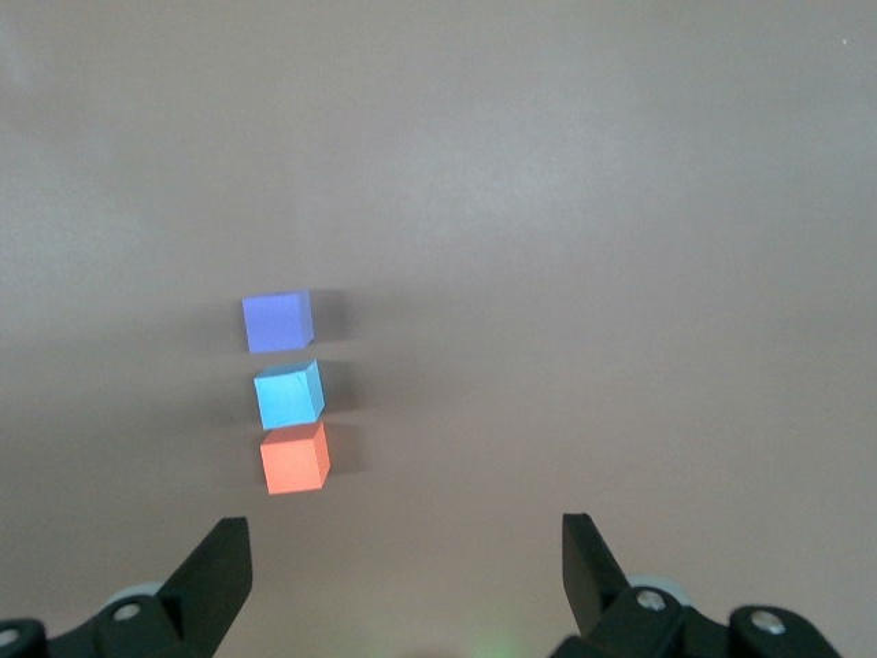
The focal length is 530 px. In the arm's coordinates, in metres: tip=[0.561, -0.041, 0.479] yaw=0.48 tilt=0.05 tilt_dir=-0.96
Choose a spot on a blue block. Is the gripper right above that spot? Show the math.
Blue block: at (278, 321)
Going straight down, the gripper lands at: (426, 316)
Error right in the picture: about -0.159 m
Error up in the picture: about 0.005 m
Picture right, in the arm's axes = (cos(yaw), sin(yaw)) = (cos(0.48), sin(0.48)) = (0.887, 0.462)
Picture up, in the arm's axes = (-sin(yaw), cos(yaw)) = (-0.462, 0.887)
Move = error right * picture right + error up * picture up = -0.159 * (0.887, 0.462) + 0.005 * (-0.462, 0.887) = (-0.143, -0.069) m
Goal = tip + move = (0.561, -0.041) + (-0.143, -0.069) = (0.418, -0.110) m
Length of the move = sqrt((-0.143)^2 + (-0.069)^2) = 0.159 m
Lined up (within 0.02 m)? 0.159 >= 0.02, so no
